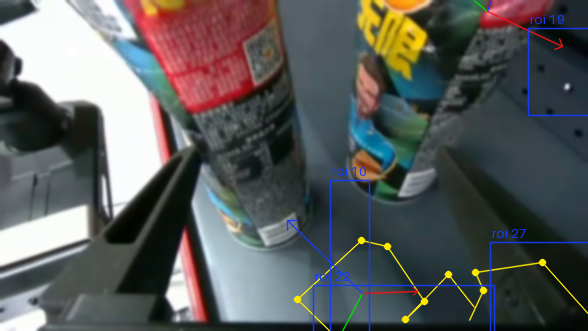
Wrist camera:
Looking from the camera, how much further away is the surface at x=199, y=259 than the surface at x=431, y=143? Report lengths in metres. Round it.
0.06
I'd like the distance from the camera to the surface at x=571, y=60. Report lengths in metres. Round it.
0.21
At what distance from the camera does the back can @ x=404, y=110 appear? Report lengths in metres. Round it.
0.14
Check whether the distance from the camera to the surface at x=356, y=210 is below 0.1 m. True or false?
False.
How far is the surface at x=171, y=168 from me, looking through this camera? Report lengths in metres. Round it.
0.11
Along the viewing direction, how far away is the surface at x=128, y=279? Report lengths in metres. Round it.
0.07
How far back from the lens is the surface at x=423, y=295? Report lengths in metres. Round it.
0.18
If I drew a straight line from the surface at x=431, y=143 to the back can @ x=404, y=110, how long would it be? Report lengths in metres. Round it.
0.03
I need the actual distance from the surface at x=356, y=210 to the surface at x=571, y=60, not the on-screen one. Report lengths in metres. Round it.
0.18
